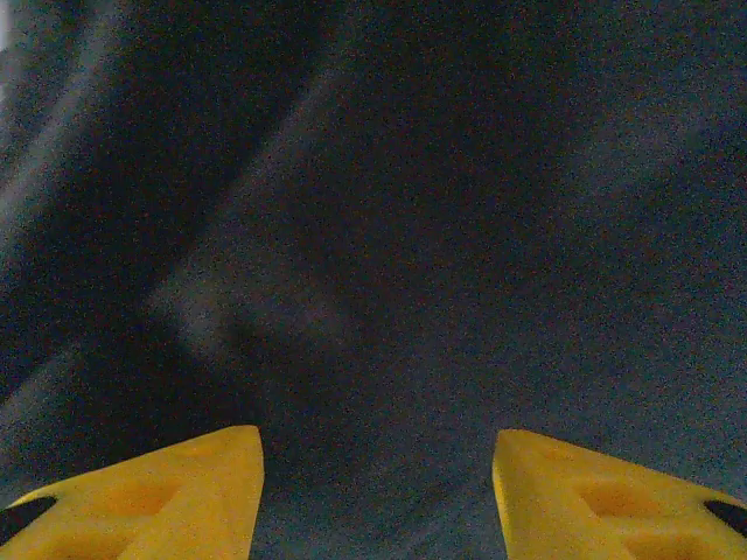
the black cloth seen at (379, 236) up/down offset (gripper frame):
0.031 m up.
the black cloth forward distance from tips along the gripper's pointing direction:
0.040 m.
